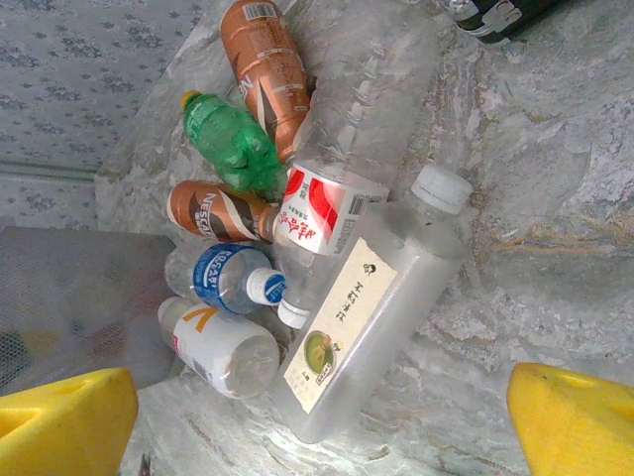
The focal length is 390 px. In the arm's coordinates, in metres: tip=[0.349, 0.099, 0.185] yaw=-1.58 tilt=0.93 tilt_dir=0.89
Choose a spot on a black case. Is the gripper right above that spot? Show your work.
Black case: at (489, 20)
Where the gripper would land: (546, 316)
Gap right in the image ≈ -0.002 m
Gap up in the image ≈ 0.149 m
Image right, in the arm's axes = (cos(yaw), sin(yaw)) = (cos(-1.58), sin(-1.58)) = (-0.009, -1.000)
Image up, in the arm's axes = (-sin(yaw), cos(yaw)) = (1.000, -0.009)
Move = gap right × image right + gap up × image up = -0.002 × (-0.009, -1.000) + 0.149 × (1.000, -0.009) = (0.149, 0.001) m
Target = tip + move = (0.349, 0.099) + (0.149, 0.001) = (0.498, 0.100) m
Distance to move = √(0.149² + 0.001²) = 0.149 m
Lined up (within 0.02 m)? 0.149 ≥ 0.02, so no
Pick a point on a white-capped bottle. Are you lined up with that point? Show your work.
White-capped bottle: at (232, 352)
Where the gripper would land: (546, 316)
Gap right in the image ≈ -0.221 m
Gap up in the image ≈ -0.040 m
Image right, in the arm's axes = (cos(yaw), sin(yaw)) = (cos(-1.58), sin(-1.58)) = (-0.009, -1.000)
Image up, in the arm's axes = (-sin(yaw), cos(yaw)) = (1.000, -0.009)
Move = gap right × image right + gap up × image up = -0.221 × (-0.009, -1.000) + (-0.040) × (1.000, -0.009) = (-0.038, 0.221) m
Target = tip + move = (0.349, 0.099) + (-0.038, 0.221) = (0.311, 0.320) m
Distance to move = √((-0.038)² + 0.221²) = 0.224 m
Lined up (within 0.02 m)? 0.224 ≥ 0.02, so no
